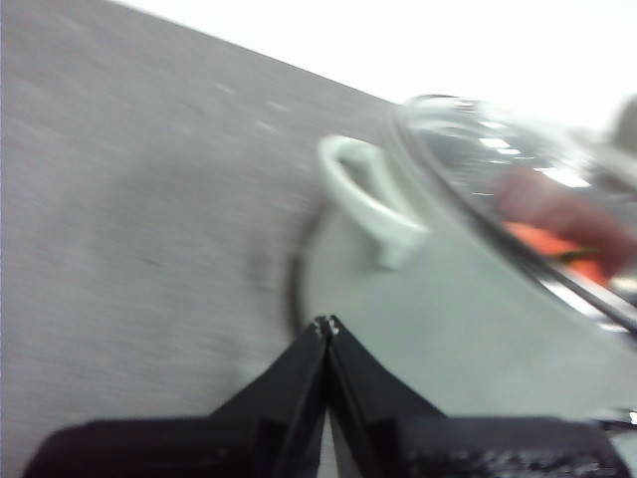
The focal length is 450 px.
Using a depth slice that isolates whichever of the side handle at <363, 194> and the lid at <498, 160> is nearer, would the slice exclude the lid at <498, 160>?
yes
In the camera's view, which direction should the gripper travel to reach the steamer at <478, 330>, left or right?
right
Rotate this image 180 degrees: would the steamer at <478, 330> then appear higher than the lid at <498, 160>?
yes
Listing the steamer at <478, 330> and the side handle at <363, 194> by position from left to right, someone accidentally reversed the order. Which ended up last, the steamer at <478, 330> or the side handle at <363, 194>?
the side handle
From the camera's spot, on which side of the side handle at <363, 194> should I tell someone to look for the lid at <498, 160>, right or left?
right
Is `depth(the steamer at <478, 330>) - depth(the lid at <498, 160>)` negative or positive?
negative
